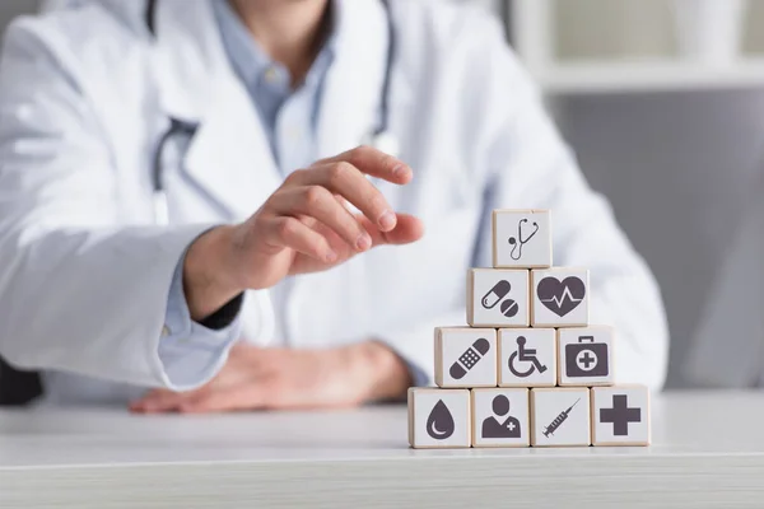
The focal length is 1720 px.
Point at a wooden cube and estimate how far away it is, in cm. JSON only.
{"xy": [438, 418], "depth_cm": 85.2}
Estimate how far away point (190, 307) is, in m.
1.072
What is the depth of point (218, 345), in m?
1.080
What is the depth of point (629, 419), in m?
0.854
